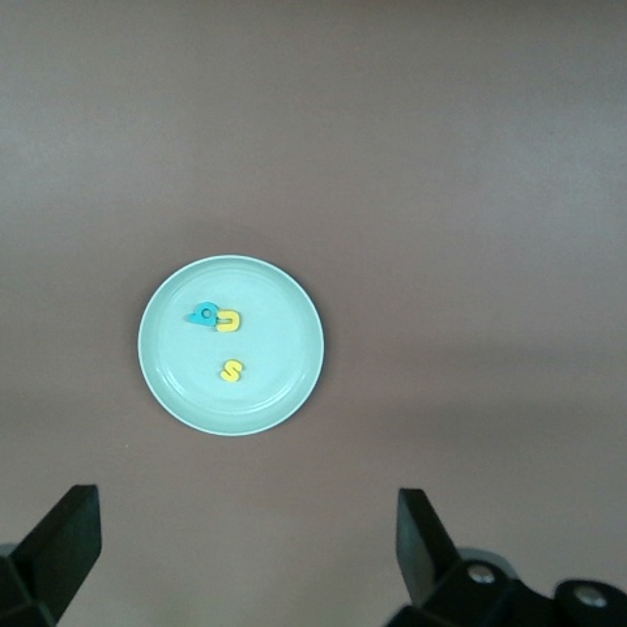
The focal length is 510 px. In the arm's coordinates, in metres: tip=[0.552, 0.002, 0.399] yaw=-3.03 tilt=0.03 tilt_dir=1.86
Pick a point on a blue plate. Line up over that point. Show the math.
Blue plate: pixel (276, 342)
Going straight down, the gripper lands at: (271, 317)
Gap right in the picture ≈ 0.005 m
Gap up in the picture ≈ -0.029 m
Picture right, in the arm's axes = (cos(yaw), sin(yaw)) = (cos(-3.03), sin(-3.03)) = (-0.994, -0.111)
Picture up, in the arm's axes = (-sin(yaw), cos(yaw)) = (0.111, -0.994)
Move = gap right * picture right + gap up * picture up = 0.005 * (-0.994, -0.111) + (-0.029) * (0.111, -0.994) = (-0.008, 0.028) m
Goal = tip + move = (0.552, 0.002) + (-0.008, 0.028) = (0.544, 0.030) m
Length of the move = sqrt((-0.008)^2 + 0.028^2) = 0.029 m
Already lined up (within 0.02 m)? 0.029 >= 0.02, so no
